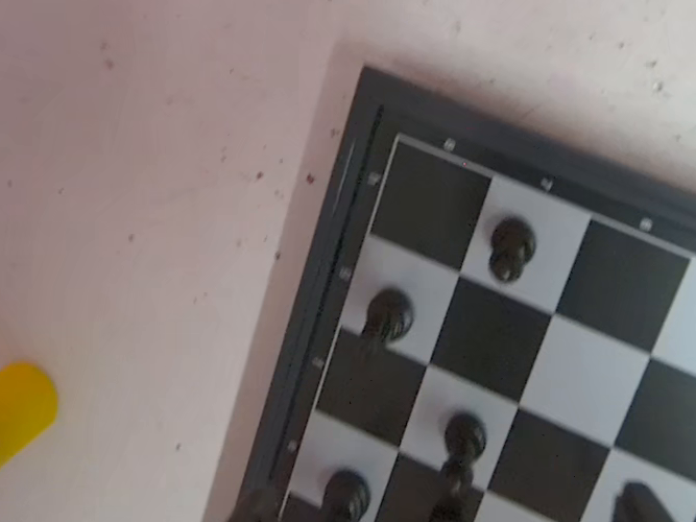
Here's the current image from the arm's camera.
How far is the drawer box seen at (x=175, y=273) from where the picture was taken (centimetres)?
drawer box not found
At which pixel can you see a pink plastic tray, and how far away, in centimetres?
pink plastic tray not found
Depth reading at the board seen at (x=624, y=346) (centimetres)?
18.5
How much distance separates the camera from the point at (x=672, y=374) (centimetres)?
18.3
